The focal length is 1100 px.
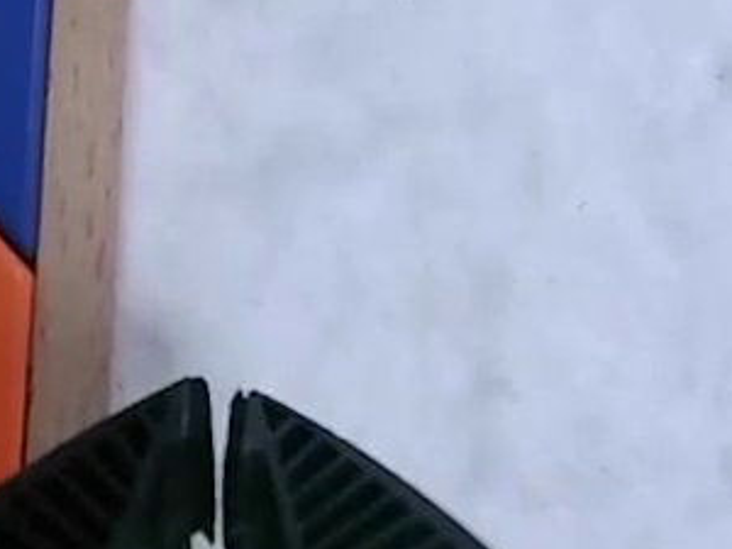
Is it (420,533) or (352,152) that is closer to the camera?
(420,533)

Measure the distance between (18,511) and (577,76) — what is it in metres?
0.093

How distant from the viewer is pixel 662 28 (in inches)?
6.08

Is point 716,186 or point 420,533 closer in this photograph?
point 420,533

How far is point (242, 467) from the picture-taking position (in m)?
0.117

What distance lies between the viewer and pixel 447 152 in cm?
15.1

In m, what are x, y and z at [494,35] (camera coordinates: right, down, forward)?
(0.017, -0.033, 0.152)

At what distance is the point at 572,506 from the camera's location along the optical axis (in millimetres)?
150

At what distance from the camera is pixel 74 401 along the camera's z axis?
13.9 centimetres

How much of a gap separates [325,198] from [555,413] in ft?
0.138

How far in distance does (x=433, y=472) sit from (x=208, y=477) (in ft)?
0.118

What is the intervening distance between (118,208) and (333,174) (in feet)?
0.096

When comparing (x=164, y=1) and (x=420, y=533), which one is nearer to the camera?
(x=420, y=533)

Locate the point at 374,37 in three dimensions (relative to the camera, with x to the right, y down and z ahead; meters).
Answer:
(0.001, -0.032, 0.150)

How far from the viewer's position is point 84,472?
11.2cm

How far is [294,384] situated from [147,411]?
0.094ft

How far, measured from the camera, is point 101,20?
0.466ft

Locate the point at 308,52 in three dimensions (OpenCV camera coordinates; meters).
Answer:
(-0.008, -0.030, 0.149)

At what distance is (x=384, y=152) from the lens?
0.492ft

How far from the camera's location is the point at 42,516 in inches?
4.08

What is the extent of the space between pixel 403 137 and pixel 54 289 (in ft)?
0.167
